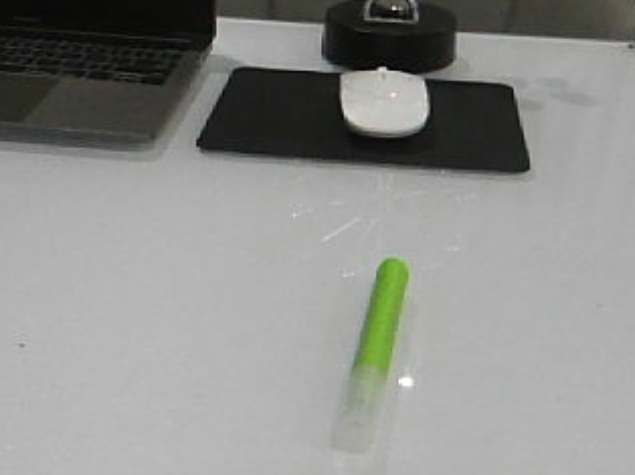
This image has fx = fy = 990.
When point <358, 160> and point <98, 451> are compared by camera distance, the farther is point <358, 160>.
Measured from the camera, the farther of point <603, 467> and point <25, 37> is point <25, 37>.
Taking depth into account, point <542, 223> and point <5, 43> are 43.9 cm apart.
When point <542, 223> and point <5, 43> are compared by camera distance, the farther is point <5, 43>.
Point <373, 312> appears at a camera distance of 44.3 cm.
